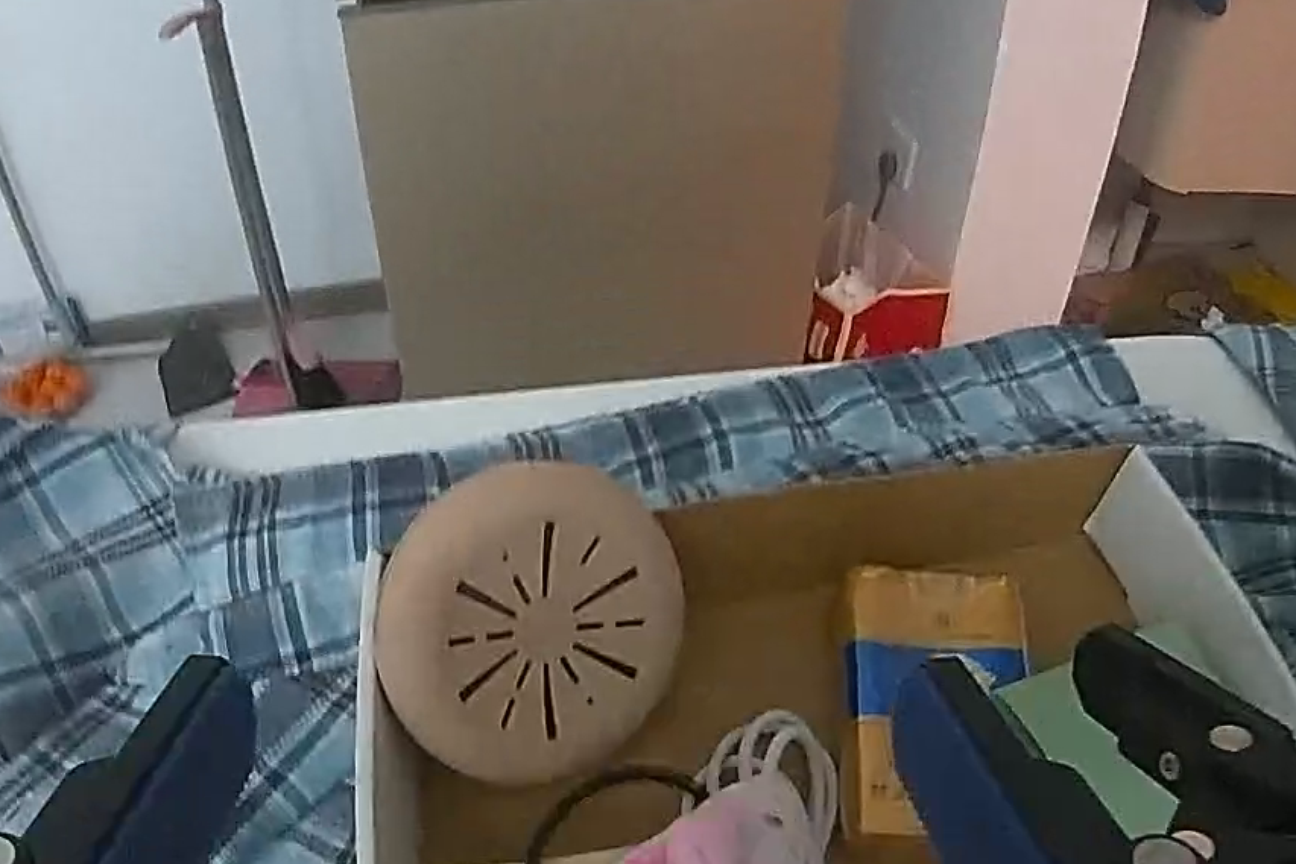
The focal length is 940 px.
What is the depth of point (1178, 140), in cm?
111.9
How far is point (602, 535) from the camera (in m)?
0.23
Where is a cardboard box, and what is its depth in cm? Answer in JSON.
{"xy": [1094, 536], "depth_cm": 27.9}
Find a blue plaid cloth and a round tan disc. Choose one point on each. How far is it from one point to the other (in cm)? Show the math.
Blue plaid cloth: at (6, 591), depth ≈ 25.3 cm
Round tan disc: at (529, 618), depth ≈ 22.2 cm
Offset in the image plane ≈ 16.9 cm
Depth offset = 25.3 - 22.2 = 3.1 cm
Total distance = √(offset in the image plane² + depth offset²) = √(16.9² + 3.1²) = 17.2 cm
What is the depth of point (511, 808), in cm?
22.3
